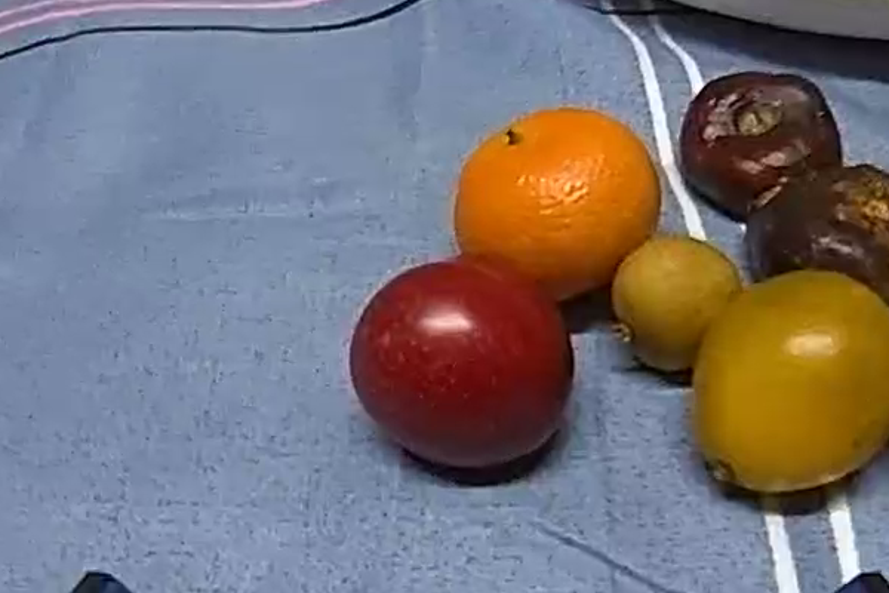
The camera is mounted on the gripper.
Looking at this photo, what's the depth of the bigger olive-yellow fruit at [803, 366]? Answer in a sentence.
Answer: Seen from the camera, the bigger olive-yellow fruit at [803, 366] lies at a depth of 14.6 cm.
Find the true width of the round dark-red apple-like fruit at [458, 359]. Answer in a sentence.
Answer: In reality, the round dark-red apple-like fruit at [458, 359] is 3.9 cm wide.
